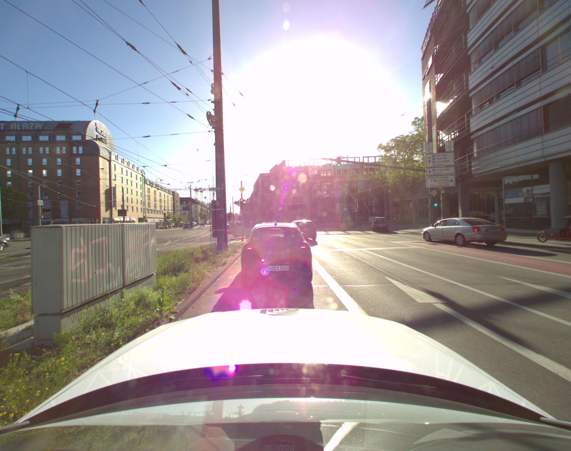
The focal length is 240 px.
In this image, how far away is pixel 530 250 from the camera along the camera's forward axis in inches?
415

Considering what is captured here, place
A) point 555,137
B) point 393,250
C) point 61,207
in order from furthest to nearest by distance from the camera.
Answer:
point 61,207, point 555,137, point 393,250

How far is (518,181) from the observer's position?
58.8 ft

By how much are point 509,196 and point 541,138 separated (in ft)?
20.8

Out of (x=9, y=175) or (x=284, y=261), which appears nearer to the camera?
(x=284, y=261)

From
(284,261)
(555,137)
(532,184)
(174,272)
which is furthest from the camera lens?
(532,184)

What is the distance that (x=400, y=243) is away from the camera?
14.5 meters

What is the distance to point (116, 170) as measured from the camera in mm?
66505

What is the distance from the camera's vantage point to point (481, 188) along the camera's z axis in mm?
24869

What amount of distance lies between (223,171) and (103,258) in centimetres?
794

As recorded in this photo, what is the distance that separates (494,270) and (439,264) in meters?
1.31

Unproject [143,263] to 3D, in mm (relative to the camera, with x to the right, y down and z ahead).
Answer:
(-2841, 748, 4715)

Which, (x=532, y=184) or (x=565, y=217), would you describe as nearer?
(x=565, y=217)

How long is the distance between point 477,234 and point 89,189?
74.1 meters

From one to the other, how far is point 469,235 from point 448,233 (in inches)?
55.8

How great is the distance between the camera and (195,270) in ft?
22.1

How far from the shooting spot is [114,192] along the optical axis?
63.3m

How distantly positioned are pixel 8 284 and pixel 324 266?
9.70 meters

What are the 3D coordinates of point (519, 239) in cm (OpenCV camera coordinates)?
(1303, 75, 1398)

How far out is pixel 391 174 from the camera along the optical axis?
43846mm

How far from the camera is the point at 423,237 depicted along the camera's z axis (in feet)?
61.2

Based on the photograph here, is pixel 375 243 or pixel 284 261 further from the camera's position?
pixel 375 243

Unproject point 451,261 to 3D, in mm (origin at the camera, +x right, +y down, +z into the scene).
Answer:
(5596, 1191, 8411)
